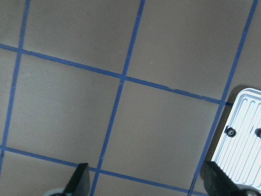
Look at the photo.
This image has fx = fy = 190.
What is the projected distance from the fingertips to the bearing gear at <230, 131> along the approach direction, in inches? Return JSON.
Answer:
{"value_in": 11}
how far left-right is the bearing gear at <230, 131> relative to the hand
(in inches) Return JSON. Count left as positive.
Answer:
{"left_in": -9}
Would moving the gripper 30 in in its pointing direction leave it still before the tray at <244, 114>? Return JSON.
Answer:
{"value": false}
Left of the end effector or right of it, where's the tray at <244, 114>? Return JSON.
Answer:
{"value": "right"}
